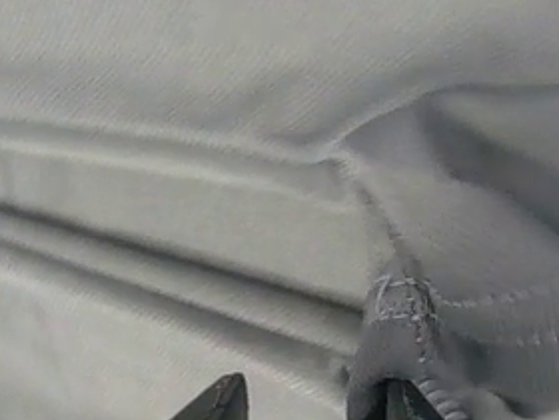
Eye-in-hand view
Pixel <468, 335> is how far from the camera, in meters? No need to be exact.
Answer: 0.13m
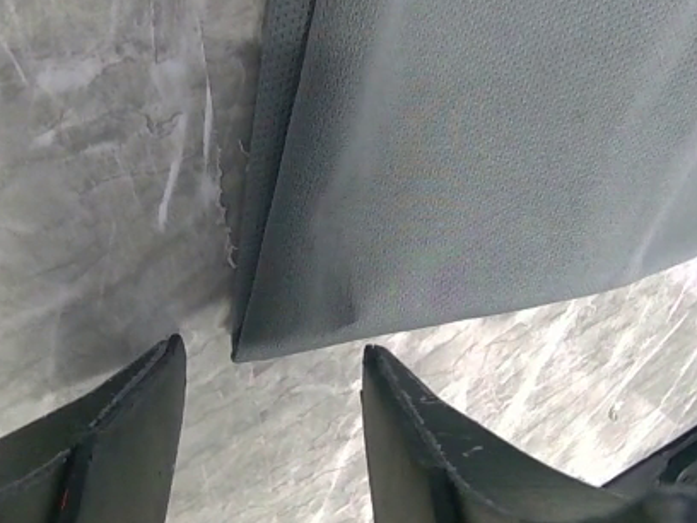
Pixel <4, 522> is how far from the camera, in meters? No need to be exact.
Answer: 0.06m
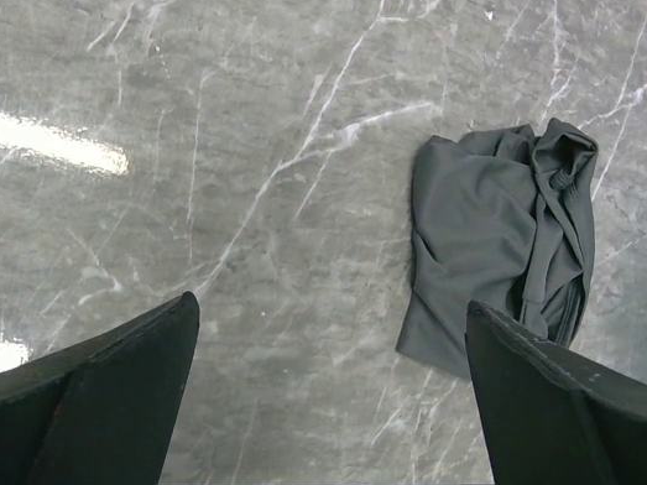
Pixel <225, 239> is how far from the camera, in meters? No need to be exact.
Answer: 0.32m
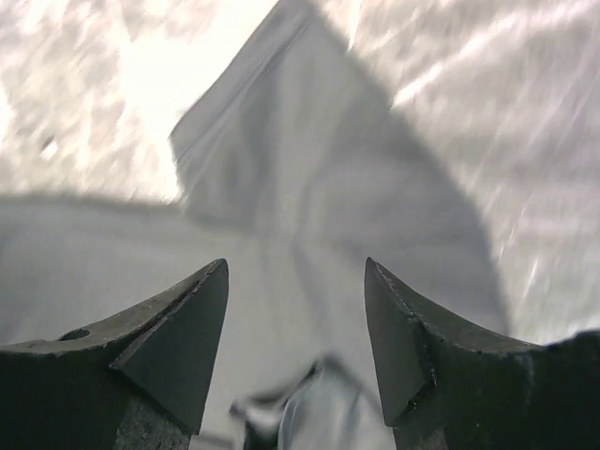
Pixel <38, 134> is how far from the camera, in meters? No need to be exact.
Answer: 0.26m
